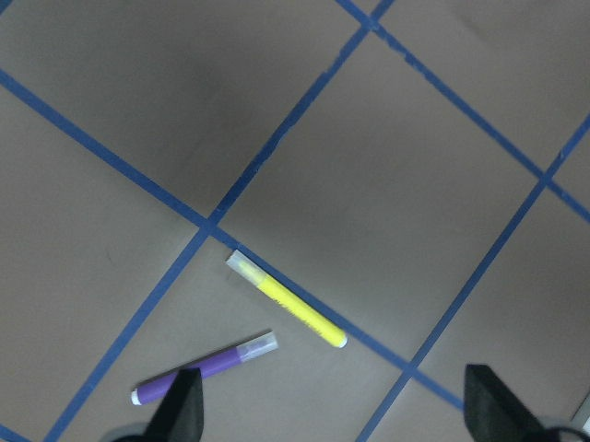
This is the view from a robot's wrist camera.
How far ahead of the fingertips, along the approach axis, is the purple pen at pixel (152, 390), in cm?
Approximately 17.4 cm.

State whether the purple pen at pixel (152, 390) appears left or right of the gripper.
left

